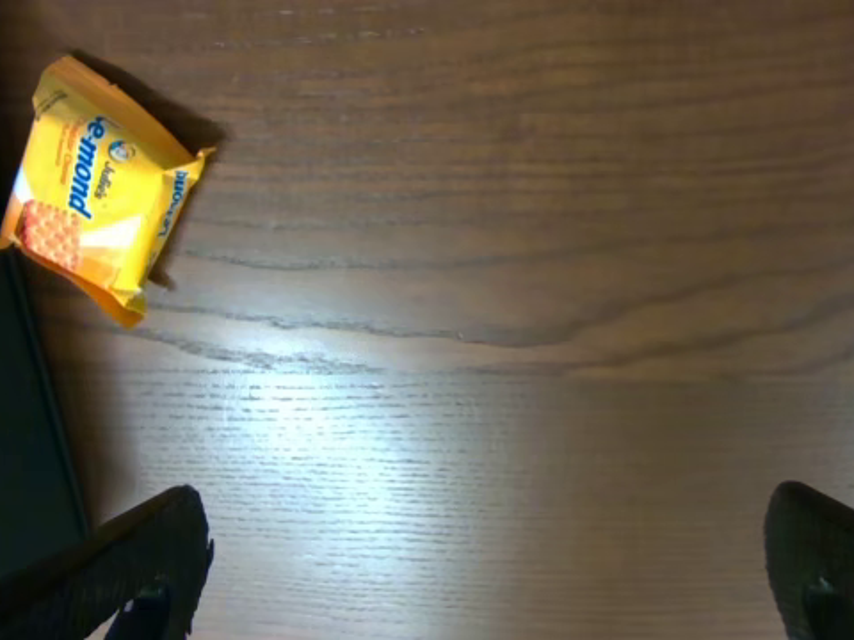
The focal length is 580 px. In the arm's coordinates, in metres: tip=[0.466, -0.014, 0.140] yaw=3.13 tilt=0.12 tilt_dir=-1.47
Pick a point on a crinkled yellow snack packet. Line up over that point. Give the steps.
Crinkled yellow snack packet: at (109, 175)
Spot straight below the gripper: (484, 290)
Error right in the image ≈ -0.133 m
Error up in the image ≈ 0.047 m
Image right, in the arm's axes = (cos(yaw), sin(yaw)) = (cos(3.13), sin(3.13)) = (-1.000, 0.012)
Image up, in the arm's axes = (-sin(yaw), cos(yaw)) = (-0.012, -1.000)
Move = error right × image right + error up × image up = -0.133 × (-1.000, 0.012) + 0.047 × (-0.012, -1.000) = (0.132, -0.049) m
Goal = tip + move = (0.466, -0.014) + (0.132, -0.049) = (0.598, -0.063) m
Length of the move = √(0.132² + (-0.049)²) = 0.141 m
Lined up to begin with (within 0.02 m)? 0.141 ≥ 0.02, so no
